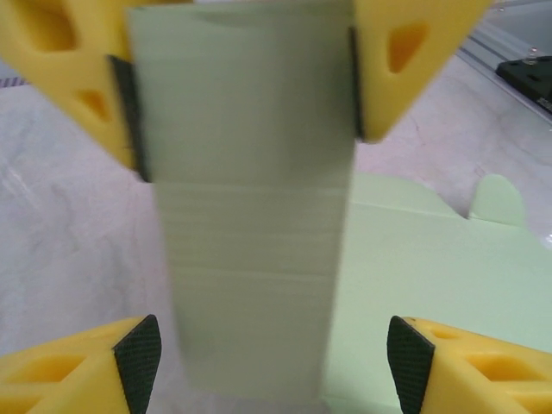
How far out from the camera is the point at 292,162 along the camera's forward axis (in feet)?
0.209

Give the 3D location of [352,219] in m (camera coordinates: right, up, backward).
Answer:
(0.059, -0.008, -0.246)

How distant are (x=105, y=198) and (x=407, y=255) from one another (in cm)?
24.1

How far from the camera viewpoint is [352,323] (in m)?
0.193

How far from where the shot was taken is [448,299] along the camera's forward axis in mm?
196

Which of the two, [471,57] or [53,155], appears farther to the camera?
[471,57]

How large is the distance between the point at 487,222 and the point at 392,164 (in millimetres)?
86

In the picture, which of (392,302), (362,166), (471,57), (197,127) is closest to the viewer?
(197,127)

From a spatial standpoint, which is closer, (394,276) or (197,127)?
(197,127)

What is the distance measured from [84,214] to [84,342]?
231 mm

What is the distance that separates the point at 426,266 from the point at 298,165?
0.183 meters

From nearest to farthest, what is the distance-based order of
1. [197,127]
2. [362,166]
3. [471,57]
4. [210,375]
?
[197,127] < [210,375] < [362,166] < [471,57]

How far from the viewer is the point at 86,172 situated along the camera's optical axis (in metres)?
0.314

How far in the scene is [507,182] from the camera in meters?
0.251

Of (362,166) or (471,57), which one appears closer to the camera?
(362,166)

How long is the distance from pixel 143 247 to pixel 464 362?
22.3 centimetres

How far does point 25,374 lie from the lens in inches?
2.52

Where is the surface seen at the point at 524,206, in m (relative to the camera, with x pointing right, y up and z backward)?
(0.184, 0.001, -0.243)

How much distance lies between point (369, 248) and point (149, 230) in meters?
0.161

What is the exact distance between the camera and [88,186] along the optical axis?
0.299 m

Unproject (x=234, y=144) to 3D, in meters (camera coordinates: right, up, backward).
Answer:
(-0.007, 0.012, -0.063)

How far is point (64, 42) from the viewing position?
2.48 inches

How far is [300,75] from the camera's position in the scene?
0.056 meters
